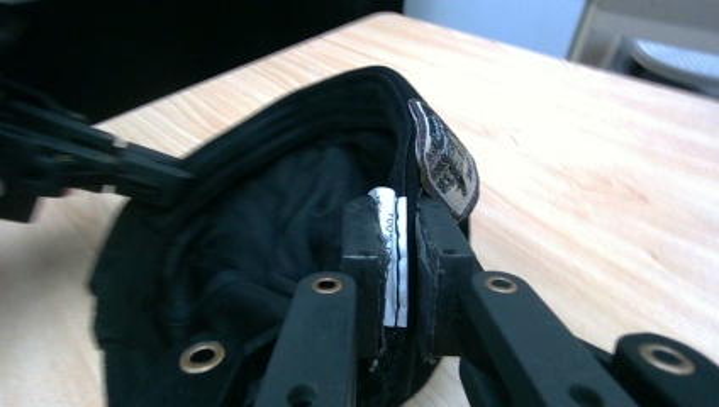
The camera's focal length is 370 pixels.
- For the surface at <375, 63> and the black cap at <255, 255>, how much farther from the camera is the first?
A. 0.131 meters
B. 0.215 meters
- B
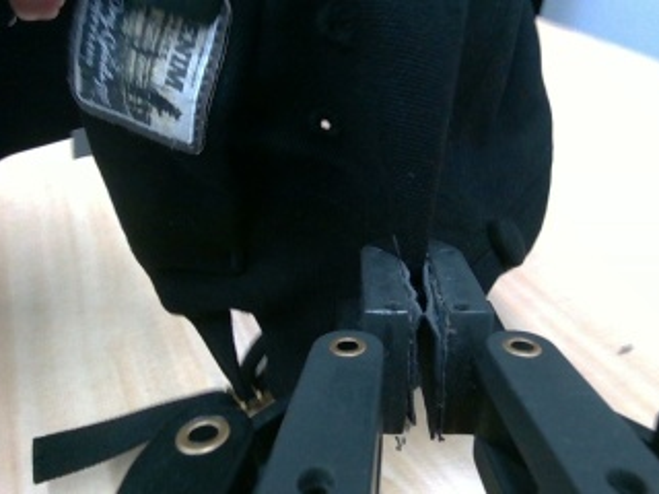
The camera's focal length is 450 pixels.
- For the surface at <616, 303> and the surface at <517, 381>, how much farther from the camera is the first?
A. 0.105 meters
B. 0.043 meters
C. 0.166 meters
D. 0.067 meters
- C
